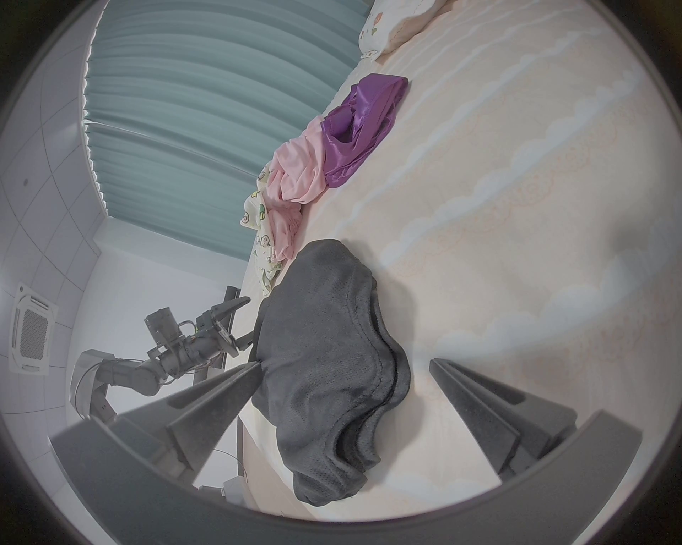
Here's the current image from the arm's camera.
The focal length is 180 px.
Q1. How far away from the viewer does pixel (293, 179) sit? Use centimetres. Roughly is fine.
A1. Around 30 centimetres.

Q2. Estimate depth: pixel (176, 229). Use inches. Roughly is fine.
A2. 79 inches.

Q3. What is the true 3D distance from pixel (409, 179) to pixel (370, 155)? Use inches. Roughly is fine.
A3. Roughly 4 inches.

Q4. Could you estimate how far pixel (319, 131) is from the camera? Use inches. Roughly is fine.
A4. Close to 10 inches.

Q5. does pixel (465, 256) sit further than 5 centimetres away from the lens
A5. Yes.

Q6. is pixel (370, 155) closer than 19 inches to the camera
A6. Yes.

